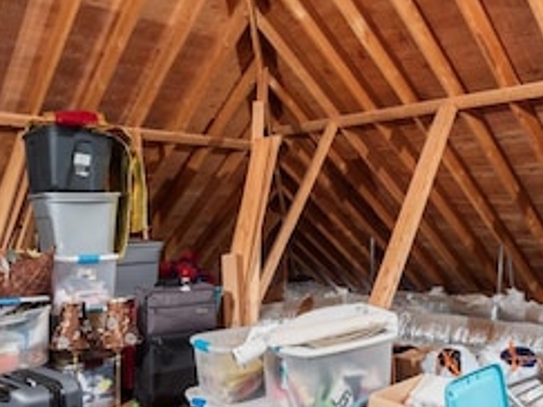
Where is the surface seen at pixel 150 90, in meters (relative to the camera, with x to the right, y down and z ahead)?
(-0.91, -0.88, 4.74)

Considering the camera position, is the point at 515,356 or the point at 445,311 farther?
the point at 445,311

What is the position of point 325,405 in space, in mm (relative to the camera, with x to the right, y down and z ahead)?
(256, 912, 2593)

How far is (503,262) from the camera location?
496cm

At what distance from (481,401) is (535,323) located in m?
2.23

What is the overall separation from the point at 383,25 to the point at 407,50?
241 mm

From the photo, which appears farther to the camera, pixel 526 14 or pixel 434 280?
pixel 434 280

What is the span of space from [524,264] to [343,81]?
2.22m

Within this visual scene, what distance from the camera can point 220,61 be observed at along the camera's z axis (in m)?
4.88

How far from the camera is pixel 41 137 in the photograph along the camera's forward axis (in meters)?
3.74

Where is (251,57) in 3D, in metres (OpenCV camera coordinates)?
(-0.13, -1.23, 5.02)

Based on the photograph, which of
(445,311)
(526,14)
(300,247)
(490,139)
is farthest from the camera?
(300,247)

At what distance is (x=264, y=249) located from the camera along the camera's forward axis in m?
7.17

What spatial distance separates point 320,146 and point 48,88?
212 centimetres

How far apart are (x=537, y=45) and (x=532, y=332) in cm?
198

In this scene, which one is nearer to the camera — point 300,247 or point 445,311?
point 445,311

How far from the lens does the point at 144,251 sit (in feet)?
14.2

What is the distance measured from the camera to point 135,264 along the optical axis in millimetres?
4298

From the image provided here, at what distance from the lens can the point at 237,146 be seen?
18.2ft

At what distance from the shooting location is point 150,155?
5388mm

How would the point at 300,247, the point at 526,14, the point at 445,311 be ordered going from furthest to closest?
the point at 300,247
the point at 445,311
the point at 526,14

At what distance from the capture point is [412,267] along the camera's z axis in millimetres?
5797

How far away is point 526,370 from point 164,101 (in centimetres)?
351
